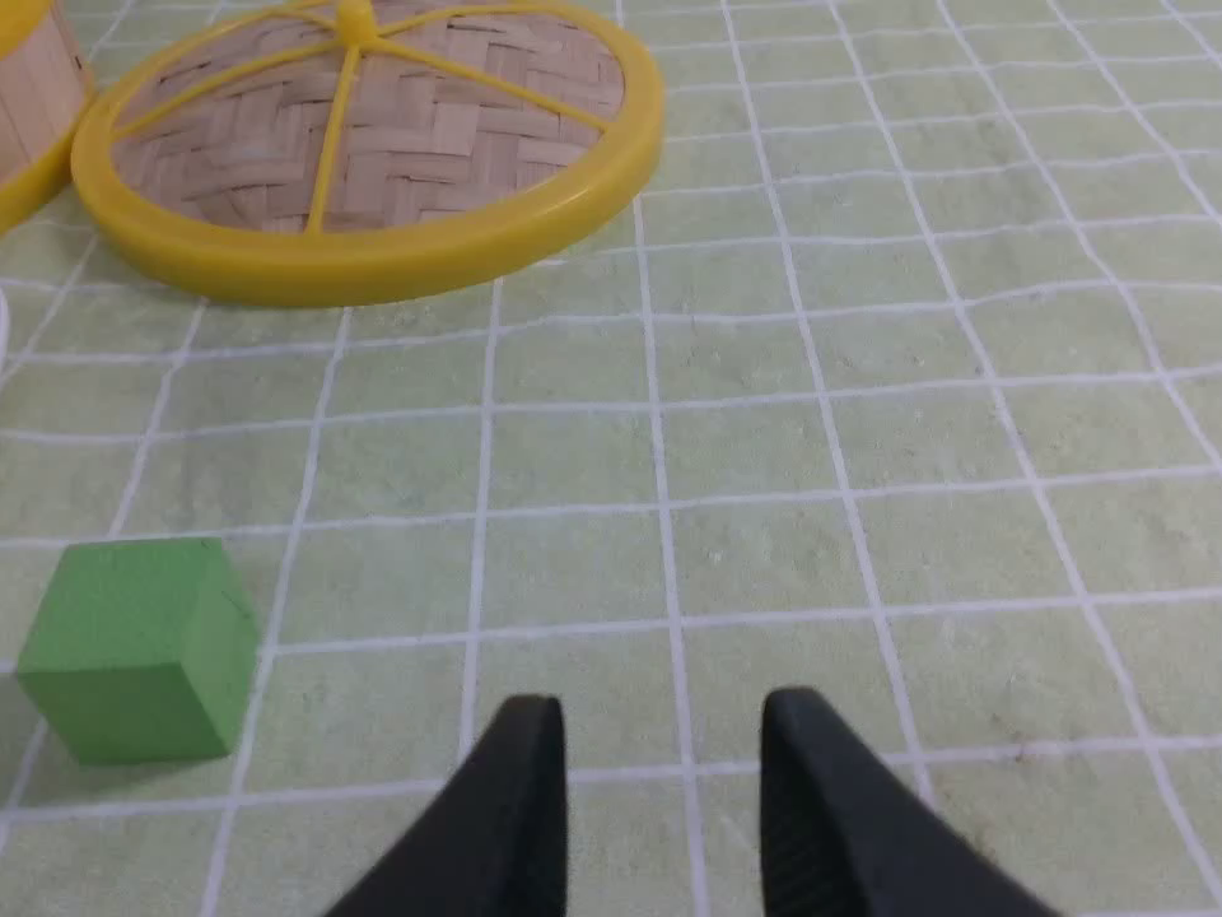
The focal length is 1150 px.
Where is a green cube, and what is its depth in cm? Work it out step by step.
Location: (144, 638)
Edge pixels: (20, 657), (256, 646)
Apparent size = sqrt((256 - 20)^2 + (657 - 646)^2) = 236 px
True size: about 5.0 cm
Distance = focal length * true size / apparent size = 1150 * 5.0 / 236 = 24.4 cm
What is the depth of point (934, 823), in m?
0.088
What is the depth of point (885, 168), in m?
0.426
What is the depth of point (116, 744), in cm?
25.0
